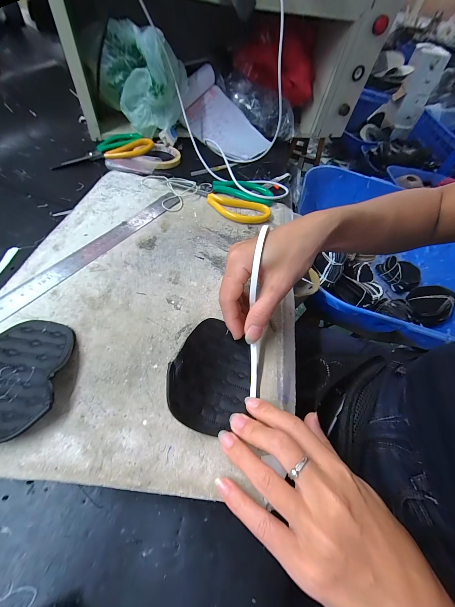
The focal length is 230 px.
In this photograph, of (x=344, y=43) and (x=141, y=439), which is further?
(x=344, y=43)

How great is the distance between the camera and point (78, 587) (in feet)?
0.503

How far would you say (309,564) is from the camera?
0.130 metres

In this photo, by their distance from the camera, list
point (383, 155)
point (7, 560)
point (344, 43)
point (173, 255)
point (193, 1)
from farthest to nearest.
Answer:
point (383, 155) → point (344, 43) → point (193, 1) → point (173, 255) → point (7, 560)

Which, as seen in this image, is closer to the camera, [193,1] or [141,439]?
[141,439]

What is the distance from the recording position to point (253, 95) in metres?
0.548

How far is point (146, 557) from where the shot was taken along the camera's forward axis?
0.163m

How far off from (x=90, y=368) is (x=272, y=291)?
175mm

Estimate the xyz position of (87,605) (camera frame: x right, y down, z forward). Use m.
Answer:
(-0.089, 0.193, 0.149)

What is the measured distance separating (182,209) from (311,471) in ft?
1.137

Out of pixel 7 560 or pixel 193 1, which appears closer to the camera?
pixel 7 560

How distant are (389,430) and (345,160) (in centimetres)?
274.5

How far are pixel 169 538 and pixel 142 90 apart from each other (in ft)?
2.220

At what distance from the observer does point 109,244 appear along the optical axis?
0.976ft

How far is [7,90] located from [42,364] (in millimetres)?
612

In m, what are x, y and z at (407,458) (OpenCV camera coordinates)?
(0.191, 0.164, 0.248)

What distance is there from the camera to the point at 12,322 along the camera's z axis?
221mm

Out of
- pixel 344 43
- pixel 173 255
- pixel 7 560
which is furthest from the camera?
pixel 344 43

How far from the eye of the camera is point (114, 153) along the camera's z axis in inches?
17.65

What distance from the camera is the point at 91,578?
0.156 meters

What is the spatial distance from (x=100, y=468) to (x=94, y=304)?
149mm

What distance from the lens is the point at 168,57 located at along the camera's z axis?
1.438ft

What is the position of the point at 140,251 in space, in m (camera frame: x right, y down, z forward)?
(-0.111, -0.066, 0.297)
